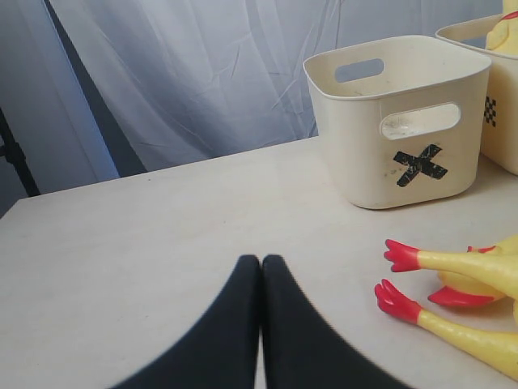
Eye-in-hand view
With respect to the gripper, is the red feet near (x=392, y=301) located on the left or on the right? right
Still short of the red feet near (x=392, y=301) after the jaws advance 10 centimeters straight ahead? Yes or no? yes
